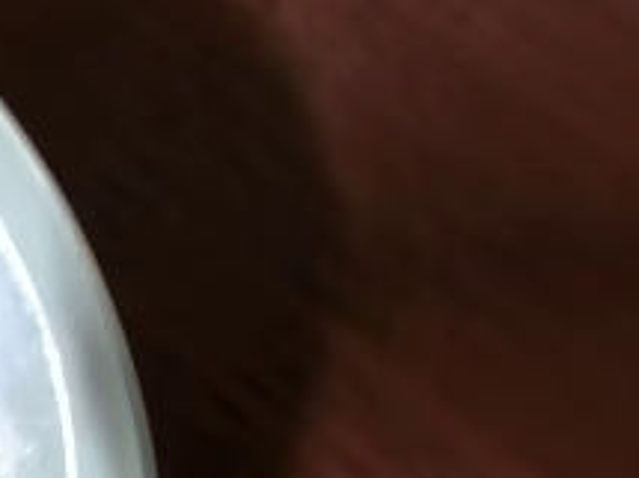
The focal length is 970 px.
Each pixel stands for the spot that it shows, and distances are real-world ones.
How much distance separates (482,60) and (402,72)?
14 millimetres

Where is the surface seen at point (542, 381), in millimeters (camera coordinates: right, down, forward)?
(36, 24, 175)

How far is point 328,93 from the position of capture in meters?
0.173

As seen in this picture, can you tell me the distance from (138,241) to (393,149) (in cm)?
4.7

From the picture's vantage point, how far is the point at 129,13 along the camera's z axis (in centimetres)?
16.9

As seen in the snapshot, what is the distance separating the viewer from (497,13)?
17.8 centimetres

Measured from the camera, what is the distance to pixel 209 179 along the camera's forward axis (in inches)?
6.66

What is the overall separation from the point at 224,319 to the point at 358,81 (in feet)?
0.156

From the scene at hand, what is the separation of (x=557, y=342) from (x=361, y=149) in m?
0.046

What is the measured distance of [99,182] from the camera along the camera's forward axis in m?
0.167

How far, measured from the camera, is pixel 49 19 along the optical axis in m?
0.167

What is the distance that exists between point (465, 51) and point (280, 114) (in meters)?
0.033

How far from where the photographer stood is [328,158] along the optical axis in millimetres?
172

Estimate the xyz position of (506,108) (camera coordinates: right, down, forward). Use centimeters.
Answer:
(3.1, -2.3, 17.7)

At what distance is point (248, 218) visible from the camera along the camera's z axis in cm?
17.0

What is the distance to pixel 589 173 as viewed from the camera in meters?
0.178

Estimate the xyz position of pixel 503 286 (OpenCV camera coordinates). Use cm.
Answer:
(3.0, 0.8, 17.5)

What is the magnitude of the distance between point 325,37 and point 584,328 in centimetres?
6.6
